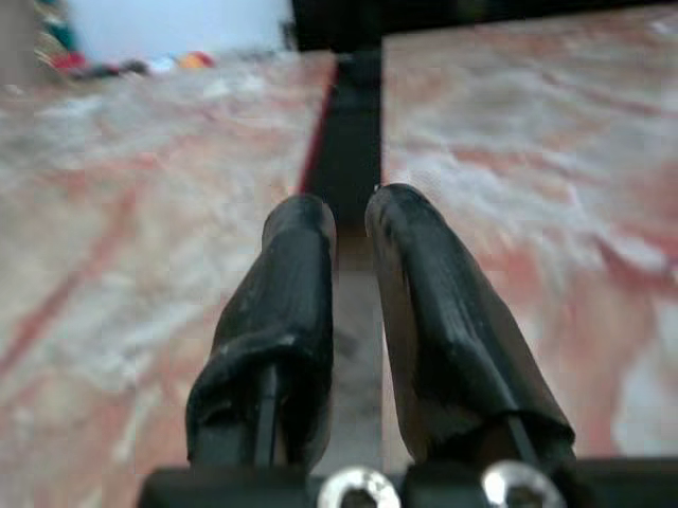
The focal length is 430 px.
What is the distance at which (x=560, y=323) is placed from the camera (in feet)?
0.706

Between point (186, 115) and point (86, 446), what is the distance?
484 millimetres

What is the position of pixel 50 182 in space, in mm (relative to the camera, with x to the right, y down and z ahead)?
(-299, -69, 443)

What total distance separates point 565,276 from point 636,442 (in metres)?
0.097

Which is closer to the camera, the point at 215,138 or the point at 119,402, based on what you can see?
the point at 119,402

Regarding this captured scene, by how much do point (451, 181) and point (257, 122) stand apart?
280 mm

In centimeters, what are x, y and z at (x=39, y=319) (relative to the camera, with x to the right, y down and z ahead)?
(-18.6, 4.4, 26.6)

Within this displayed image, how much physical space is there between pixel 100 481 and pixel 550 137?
0.404 metres

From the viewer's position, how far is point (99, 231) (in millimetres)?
347

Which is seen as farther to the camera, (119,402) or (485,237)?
(485,237)

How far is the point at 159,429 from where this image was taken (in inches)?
7.69

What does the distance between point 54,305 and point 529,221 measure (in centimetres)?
31.4

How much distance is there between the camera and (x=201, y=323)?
24.7 centimetres

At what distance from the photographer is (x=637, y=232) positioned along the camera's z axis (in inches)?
10.38

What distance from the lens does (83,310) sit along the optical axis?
268mm

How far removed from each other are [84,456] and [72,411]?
29mm

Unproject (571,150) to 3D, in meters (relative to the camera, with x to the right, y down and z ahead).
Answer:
(0.194, -0.082, 0.357)

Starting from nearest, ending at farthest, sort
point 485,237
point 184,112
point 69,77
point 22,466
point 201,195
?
point 22,466, point 485,237, point 201,195, point 184,112, point 69,77

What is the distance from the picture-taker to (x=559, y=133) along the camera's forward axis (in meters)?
0.385

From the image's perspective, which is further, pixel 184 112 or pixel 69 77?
pixel 69 77

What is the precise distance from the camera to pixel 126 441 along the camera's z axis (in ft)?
0.630

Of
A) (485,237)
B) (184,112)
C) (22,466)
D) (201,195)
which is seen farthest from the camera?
(184,112)

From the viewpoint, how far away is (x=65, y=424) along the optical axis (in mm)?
203
